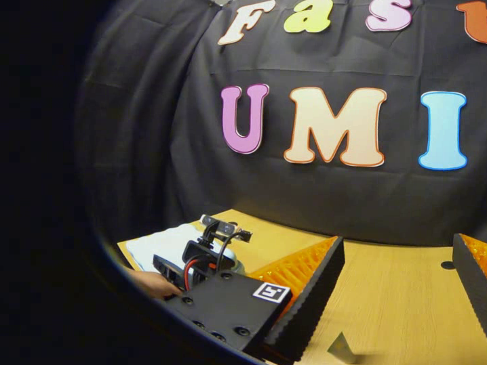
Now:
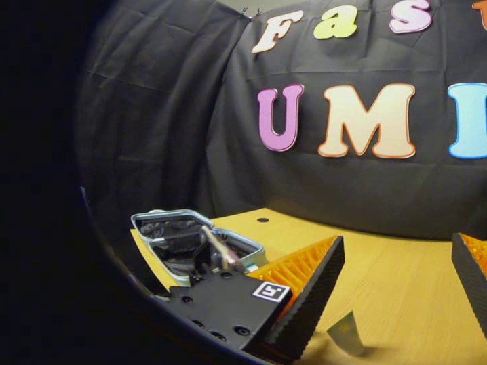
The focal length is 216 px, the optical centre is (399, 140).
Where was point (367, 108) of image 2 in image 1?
[335, 113]
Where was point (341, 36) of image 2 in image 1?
[313, 31]
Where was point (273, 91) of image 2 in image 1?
[237, 89]
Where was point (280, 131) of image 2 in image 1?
[244, 133]
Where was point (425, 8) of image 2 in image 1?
[406, 6]
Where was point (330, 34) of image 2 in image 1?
[301, 28]
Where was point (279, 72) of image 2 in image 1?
[245, 67]
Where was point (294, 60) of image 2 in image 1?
[261, 55]
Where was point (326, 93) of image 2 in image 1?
[293, 94]
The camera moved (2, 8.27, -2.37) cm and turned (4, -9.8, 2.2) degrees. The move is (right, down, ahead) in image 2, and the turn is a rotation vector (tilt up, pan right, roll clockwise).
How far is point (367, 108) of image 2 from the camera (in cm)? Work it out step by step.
Same point in image 1: (335, 113)
Lens distortion: too large to triangulate
Depth by eye ~ 76.2 cm
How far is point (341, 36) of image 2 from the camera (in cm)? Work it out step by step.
Same point in image 1: (313, 31)
Lens distortion: too large to triangulate
Depth by eye ~ 84.0 cm
